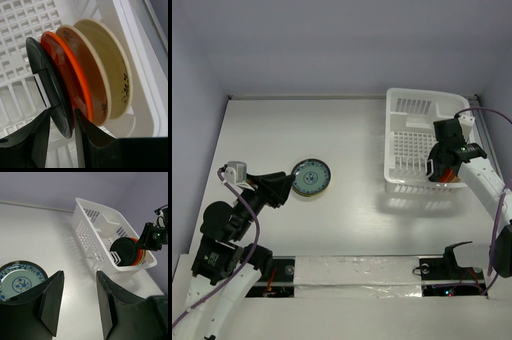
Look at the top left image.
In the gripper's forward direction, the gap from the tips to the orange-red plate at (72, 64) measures 3.7 centimetres.
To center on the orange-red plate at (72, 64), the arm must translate right.
